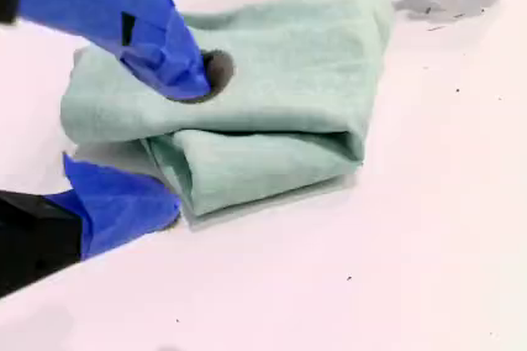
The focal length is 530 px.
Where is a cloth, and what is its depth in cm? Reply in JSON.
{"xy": [284, 127], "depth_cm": 18.0}
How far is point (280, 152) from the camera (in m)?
0.17
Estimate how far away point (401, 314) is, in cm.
13.1
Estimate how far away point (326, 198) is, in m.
0.17
